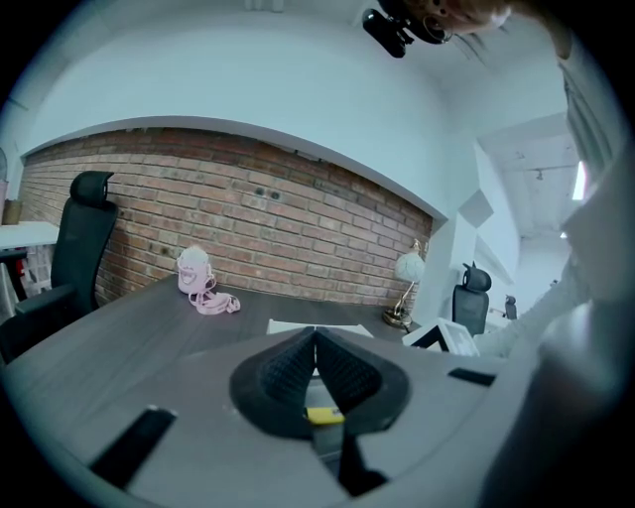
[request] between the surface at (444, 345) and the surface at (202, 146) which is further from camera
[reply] the surface at (202, 146)
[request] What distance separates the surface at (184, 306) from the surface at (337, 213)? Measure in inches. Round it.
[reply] about 28 inches
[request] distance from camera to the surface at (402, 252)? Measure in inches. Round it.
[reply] about 35 inches
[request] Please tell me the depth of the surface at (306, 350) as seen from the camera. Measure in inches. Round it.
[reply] about 3 inches
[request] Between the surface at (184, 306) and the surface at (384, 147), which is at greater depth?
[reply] the surface at (384, 147)
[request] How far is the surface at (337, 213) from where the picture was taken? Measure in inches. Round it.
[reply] about 29 inches
